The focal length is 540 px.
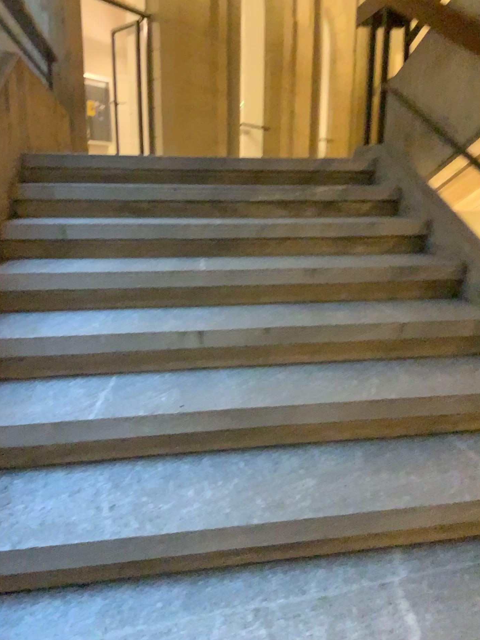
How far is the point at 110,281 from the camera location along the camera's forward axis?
6.82 feet

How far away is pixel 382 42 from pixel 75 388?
293 cm

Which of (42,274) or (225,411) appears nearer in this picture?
(225,411)

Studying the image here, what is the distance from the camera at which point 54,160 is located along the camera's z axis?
8.96ft

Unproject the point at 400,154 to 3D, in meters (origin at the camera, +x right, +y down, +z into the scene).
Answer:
(0.89, -0.92, 3.00)

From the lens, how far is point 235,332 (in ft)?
6.14

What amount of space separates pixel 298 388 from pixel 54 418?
0.72 metres

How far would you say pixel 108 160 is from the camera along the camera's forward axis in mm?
2775

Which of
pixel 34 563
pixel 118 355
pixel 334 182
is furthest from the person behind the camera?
pixel 334 182

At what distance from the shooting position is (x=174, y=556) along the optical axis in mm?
1316

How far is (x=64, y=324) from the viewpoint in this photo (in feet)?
6.01

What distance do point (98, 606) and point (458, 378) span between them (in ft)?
4.13

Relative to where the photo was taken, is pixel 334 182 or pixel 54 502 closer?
pixel 54 502

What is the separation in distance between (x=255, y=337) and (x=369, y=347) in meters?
0.43

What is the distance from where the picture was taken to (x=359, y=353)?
77.5 inches

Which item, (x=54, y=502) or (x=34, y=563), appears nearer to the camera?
(x=34, y=563)

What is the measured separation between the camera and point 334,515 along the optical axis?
1337 millimetres

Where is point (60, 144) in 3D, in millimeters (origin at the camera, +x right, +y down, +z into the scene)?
(-1021, -995, 3049)

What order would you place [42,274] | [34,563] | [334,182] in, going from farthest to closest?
[334,182] > [42,274] > [34,563]

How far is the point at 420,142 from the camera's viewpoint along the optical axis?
9.73 feet

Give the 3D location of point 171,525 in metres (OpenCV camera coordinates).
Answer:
(-0.16, 0.48, 1.28)

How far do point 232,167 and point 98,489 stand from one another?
1.96m

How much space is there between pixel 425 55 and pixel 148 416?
260 cm
